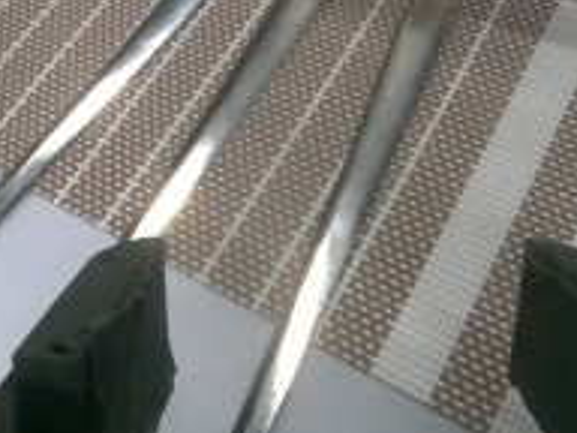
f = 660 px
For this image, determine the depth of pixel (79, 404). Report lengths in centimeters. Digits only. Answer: 6.7
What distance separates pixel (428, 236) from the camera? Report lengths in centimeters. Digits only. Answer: 12.9
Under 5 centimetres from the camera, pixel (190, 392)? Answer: No
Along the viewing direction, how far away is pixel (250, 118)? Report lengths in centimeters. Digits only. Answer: 14.6
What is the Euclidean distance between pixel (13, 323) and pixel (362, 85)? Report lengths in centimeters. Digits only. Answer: 8.9
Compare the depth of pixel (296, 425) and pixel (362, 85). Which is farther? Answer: pixel (362, 85)
